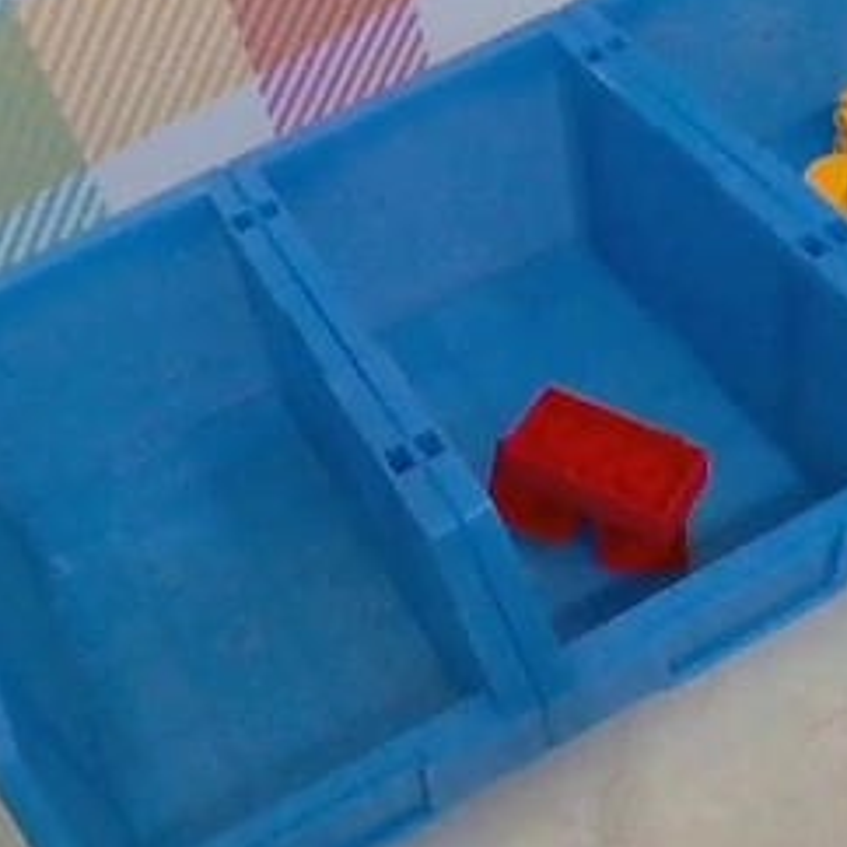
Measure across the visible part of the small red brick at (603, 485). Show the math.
Physical size ≈ 7.0 cm
Edge pixels: (500, 446), (690, 518)
Size in the image = sqrt((690 - 500)^2 + (518 - 446)^2) = 203 px
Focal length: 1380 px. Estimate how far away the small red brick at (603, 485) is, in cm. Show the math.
Depth = focal length * physical size / size in the image = 1380 * 7.0 / 203 = 47.6 cm
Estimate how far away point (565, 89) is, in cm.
56.0
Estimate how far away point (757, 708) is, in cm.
46.3
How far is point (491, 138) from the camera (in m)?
0.56
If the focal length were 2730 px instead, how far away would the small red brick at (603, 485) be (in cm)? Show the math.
Depth = focal length * physical size / size in the image = 2730 * 7.0 / 203 = 94.1 cm
